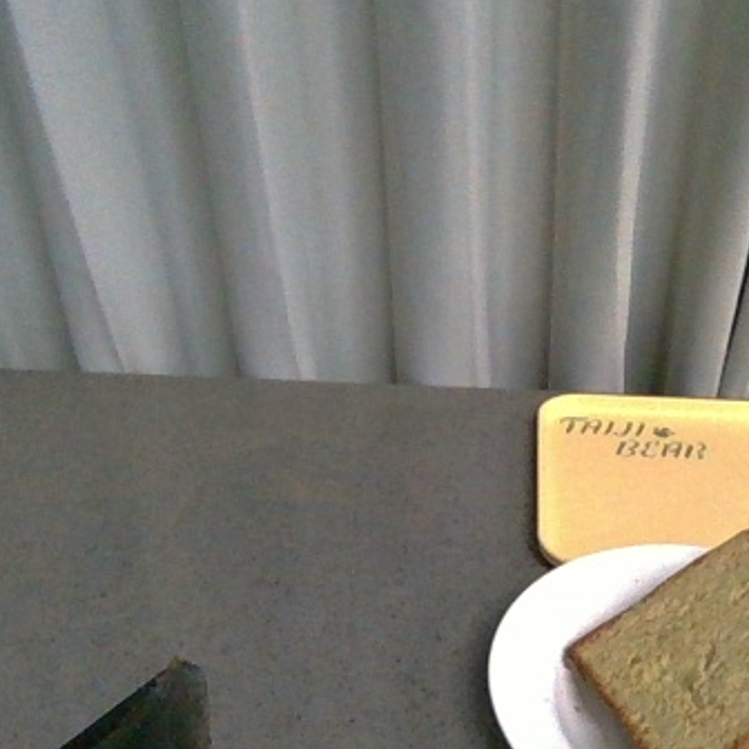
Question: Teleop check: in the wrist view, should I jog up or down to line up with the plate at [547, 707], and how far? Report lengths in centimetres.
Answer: down by 21.2

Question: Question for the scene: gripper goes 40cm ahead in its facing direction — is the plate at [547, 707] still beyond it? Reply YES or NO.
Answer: NO

